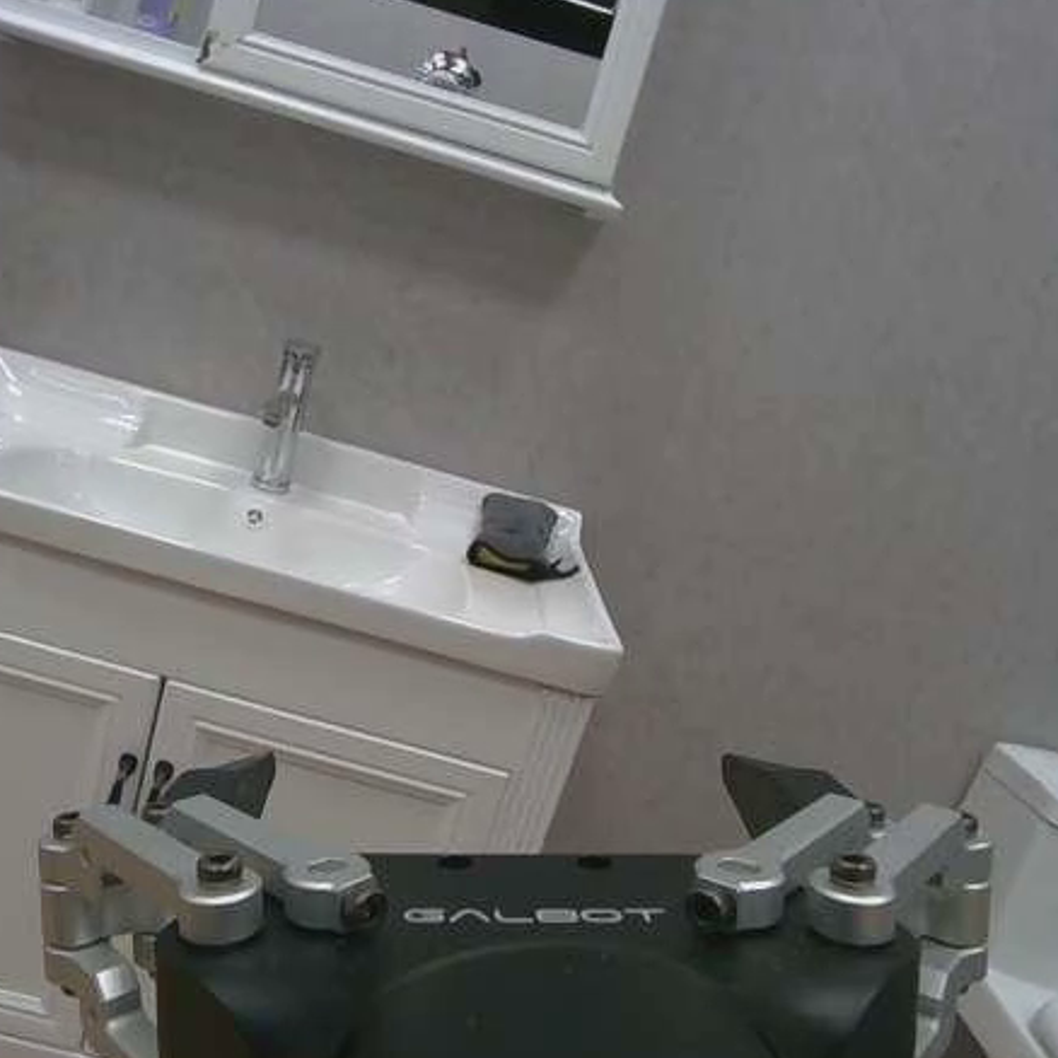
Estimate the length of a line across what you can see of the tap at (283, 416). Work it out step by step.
True size: about 18.7 cm
Edges: (266, 491), (300, 343)
Apparent size = sqrt((300 - 266)^2 + (491 - 343)^2) = 152 px
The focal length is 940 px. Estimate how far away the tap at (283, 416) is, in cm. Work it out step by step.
Distance from the camera = focal length * true size / apparent size = 940 * 18.7 / 152 = 115.6 cm
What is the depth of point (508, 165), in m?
1.032
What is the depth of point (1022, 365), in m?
1.184
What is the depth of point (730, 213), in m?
1.141
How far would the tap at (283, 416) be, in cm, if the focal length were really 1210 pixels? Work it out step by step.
Distance from the camera = focal length * true size / apparent size = 1210 * 18.7 / 152 = 148.9 cm
